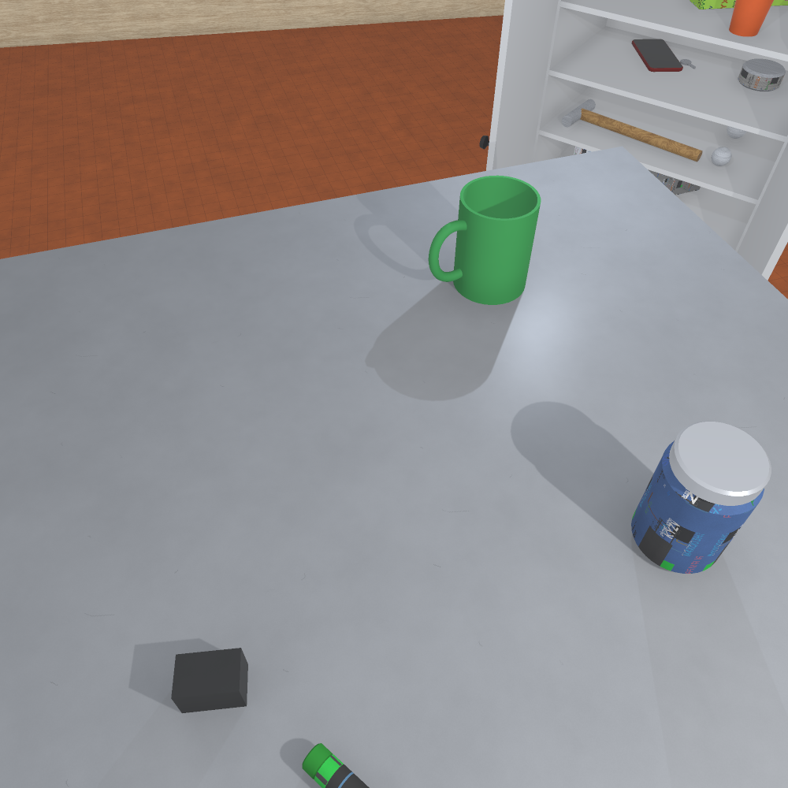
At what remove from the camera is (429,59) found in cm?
253.3

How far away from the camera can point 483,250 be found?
654 mm

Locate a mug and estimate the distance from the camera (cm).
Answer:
(490,240), 64.3 cm

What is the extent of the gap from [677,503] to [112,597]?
397mm

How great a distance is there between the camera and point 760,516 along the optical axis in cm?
53.6

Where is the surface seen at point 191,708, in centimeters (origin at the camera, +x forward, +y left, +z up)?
(43.5, 12.8, -19.9)

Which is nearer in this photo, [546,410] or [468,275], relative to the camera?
[546,410]

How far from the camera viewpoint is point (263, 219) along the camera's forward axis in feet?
2.623

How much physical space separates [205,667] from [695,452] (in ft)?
1.119

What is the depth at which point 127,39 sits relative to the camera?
104.21 inches

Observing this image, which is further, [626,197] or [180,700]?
[626,197]

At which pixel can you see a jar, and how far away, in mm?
(700,496), 437 mm

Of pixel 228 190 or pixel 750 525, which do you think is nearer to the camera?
pixel 750 525

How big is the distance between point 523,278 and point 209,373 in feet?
1.059

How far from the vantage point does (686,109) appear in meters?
1.386

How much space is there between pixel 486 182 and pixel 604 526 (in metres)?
0.351

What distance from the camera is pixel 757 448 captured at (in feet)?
1.468

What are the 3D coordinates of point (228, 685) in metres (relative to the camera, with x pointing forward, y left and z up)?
(0.422, 0.102, -0.180)

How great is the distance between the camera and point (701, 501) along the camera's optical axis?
440 mm
